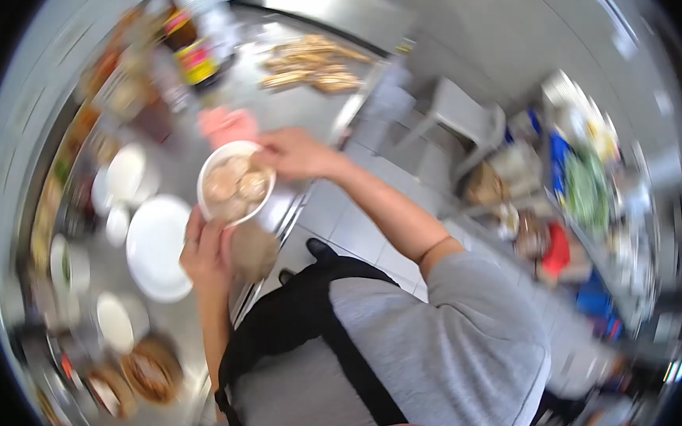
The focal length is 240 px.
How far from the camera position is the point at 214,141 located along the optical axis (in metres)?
0.42

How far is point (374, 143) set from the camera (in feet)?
4.72

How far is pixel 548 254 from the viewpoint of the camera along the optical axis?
107.5 centimetres

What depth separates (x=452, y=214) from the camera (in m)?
1.35

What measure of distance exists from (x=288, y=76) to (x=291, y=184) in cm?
25.0

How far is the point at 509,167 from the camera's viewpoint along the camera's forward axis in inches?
44.73

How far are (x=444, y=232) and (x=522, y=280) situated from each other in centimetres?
172.0

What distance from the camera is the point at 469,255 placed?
0.796 ft

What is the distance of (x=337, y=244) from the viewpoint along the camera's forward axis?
1319 mm

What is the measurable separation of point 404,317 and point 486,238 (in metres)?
1.40

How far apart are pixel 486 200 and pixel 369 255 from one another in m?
0.75

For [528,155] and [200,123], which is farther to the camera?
[528,155]

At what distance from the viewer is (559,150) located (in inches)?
24.51

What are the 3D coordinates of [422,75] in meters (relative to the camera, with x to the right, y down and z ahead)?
(0.413, -0.709, 1.050)

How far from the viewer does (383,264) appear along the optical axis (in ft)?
4.40

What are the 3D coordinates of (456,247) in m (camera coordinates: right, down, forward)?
(0.160, 0.047, 0.307)

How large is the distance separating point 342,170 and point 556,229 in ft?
4.85

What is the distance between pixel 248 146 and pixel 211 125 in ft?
0.65

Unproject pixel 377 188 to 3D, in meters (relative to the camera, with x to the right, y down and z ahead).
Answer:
(0.046, -0.030, 0.300)
